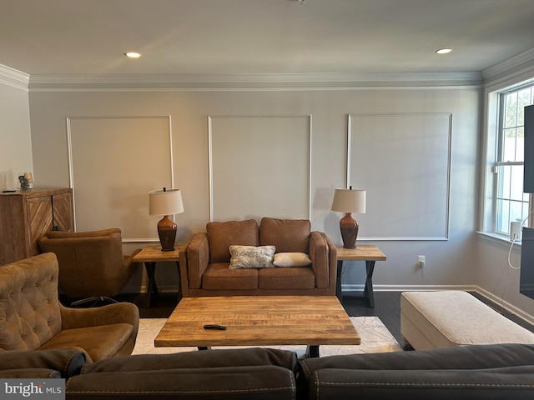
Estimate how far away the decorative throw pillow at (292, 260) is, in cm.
342.4
